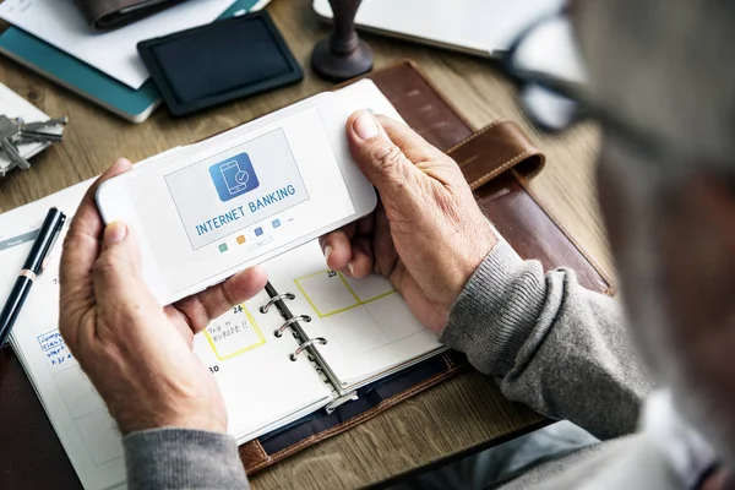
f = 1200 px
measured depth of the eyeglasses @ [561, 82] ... 0.612 meters
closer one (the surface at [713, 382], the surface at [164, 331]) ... the surface at [713, 382]
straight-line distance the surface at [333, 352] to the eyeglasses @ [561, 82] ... 0.355 meters
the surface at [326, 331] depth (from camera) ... 0.914 meters
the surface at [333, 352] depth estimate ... 0.902 meters
